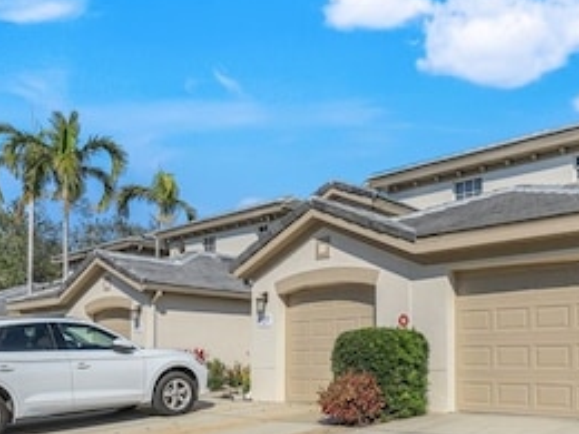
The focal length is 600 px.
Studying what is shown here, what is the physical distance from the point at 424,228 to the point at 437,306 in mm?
1410

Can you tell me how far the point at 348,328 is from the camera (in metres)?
11.5

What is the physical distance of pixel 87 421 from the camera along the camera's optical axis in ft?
33.5

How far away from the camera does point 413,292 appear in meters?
10.3

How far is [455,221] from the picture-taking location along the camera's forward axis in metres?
10.2

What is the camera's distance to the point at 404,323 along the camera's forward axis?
10262 mm

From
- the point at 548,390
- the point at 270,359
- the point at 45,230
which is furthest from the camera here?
the point at 45,230

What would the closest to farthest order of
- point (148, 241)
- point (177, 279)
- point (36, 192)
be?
1. point (177, 279)
2. point (36, 192)
3. point (148, 241)

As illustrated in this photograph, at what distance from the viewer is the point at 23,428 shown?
32.3ft

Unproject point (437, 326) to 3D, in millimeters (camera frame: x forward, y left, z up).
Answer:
(9835, -2563, -1882)

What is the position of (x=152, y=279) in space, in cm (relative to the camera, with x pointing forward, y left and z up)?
(1592, 336, -171)

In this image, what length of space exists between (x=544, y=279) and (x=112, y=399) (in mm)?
7093

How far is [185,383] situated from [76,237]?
124 feet

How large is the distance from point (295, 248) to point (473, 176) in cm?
749

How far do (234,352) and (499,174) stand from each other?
9.06 meters

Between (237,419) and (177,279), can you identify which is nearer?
(237,419)

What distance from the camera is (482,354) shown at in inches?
368

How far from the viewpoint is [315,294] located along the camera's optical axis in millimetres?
12280

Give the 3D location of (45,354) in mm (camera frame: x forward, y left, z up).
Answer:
(9215, 3501, -2103)

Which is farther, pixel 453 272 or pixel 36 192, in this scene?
pixel 36 192

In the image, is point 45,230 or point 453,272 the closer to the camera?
point 453,272

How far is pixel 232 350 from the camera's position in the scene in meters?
16.9

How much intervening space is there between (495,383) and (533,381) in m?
0.63
